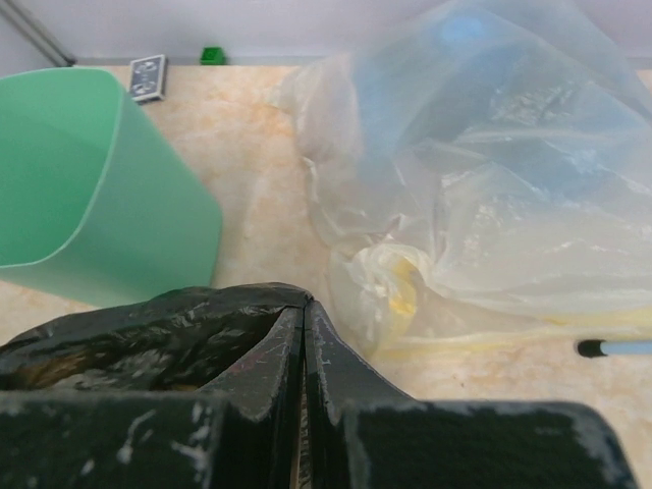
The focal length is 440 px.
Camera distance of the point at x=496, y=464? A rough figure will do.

30 mm, roughly.

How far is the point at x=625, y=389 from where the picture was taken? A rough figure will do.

It's roughly 459 mm from the lens.

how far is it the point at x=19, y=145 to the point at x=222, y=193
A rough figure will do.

Somewhere around 257 mm.

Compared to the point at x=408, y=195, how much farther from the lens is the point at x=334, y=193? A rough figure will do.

80 mm.

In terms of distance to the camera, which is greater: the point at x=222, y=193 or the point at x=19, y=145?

Looks like the point at x=222, y=193.

